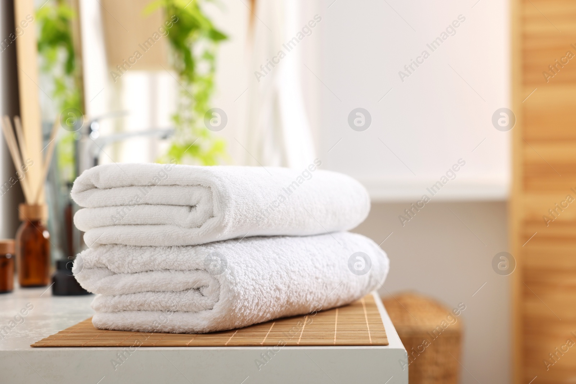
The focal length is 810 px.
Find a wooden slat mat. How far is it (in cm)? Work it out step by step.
Position in the image: (259, 335)
Edge pixels: (34, 343), (382, 326)
Size in the image = √((382 - 34)² + (343 - 326)²) = 348 px
True size ≈ 37.6 cm
Distance = focal length × true size / size in the image = 810 × 37.6 / 348 = 87.5 cm
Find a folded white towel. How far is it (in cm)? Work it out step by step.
Position in the image: (227, 280)
Edge pixels: (85, 287), (386, 266)
Size in the image = √((386 - 85)² + (287 - 266)²) = 302 px
True size ≈ 33.3 cm
Distance = focal length × true size / size in the image = 810 × 33.3 / 302 = 89.3 cm
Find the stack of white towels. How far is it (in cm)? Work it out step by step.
Position in the image: (219, 244)
Edge pixels: (78, 256), (376, 244)
Size in the image = √((376 - 78)² + (256 - 244)²) = 298 px
True size ≈ 32.8 cm
Distance = focal length × true size / size in the image = 810 × 32.8 / 298 = 89.2 cm
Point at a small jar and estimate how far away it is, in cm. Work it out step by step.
Position in the image: (33, 247)
Edge pixels: (31, 204), (34, 286)
Size in the image = √((34 - 31)² + (286 - 204)²) = 82 px
True size ≈ 12.8 cm
Distance = focal length × true size / size in the image = 810 × 12.8 / 82 = 126.4 cm
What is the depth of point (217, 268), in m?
0.849
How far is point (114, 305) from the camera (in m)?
0.897
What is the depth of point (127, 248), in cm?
90.0
